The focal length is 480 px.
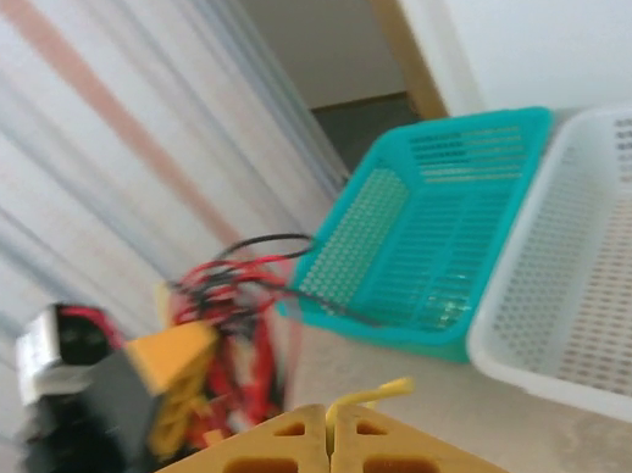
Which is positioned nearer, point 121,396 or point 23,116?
point 121,396

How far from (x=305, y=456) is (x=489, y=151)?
65.8 centimetres

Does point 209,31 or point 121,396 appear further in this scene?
point 209,31

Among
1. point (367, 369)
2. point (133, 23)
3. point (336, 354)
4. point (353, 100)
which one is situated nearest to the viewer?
point (367, 369)

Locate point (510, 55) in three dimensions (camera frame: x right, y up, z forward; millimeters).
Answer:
(271, 252, 666)

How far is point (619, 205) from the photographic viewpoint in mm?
543

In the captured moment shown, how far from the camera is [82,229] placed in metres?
0.66

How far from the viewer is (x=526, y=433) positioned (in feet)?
1.43

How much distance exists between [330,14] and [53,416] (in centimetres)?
262.1

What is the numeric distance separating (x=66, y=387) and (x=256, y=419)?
0.409ft

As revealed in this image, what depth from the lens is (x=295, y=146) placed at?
2.967 feet

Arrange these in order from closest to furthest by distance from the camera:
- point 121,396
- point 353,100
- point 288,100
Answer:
1. point 121,396
2. point 288,100
3. point 353,100

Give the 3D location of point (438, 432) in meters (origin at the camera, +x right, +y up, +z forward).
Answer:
(0.126, -0.201, 0.482)

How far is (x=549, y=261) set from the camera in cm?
48.4

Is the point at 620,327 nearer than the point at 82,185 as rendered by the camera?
Yes

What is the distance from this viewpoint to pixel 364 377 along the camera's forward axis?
58.1 cm

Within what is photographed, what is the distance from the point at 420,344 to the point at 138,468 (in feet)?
0.94

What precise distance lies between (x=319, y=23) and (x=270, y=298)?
264.7 cm

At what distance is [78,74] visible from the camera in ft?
2.11

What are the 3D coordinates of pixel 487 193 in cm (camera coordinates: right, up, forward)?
(24.5, 6.2, 68.1)

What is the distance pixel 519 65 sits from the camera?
67.0 cm

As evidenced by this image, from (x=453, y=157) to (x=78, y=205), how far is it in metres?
0.53

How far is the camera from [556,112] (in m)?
0.70
